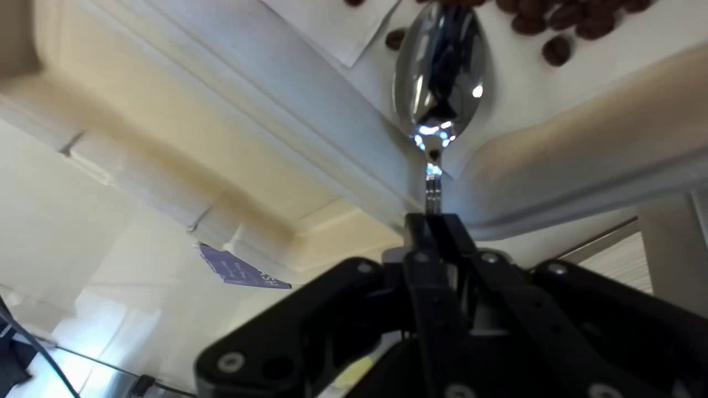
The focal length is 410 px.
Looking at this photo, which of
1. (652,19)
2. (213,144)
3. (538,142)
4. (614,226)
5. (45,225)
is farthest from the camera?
(45,225)

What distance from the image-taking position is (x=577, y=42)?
14.7cm

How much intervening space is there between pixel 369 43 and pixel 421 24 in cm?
2.7

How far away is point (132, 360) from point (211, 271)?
2.686ft

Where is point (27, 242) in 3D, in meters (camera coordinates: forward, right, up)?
(0.490, -0.398, -0.050)

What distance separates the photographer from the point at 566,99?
167mm

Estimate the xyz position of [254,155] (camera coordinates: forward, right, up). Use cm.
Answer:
(25.9, -6.6, 2.9)

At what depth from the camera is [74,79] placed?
0.246 meters

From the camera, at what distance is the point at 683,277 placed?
158 mm

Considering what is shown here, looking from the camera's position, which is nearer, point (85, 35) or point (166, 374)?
point (85, 35)

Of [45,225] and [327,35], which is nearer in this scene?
[327,35]

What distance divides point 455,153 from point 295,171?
0.103 m

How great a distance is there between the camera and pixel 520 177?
0.182m

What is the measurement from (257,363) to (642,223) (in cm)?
18.3

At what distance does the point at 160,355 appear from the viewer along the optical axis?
87.4 centimetres

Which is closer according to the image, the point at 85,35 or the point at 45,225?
the point at 85,35

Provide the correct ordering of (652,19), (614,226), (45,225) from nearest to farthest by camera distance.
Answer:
(652,19), (614,226), (45,225)

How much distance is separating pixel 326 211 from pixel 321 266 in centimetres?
4.7

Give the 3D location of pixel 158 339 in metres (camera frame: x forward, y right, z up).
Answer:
(0.744, -0.365, -0.255)

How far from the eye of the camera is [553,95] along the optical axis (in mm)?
167

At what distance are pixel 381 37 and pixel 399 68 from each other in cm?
1.5

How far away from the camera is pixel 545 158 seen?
0.573 ft

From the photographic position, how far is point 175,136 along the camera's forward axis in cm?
26.5
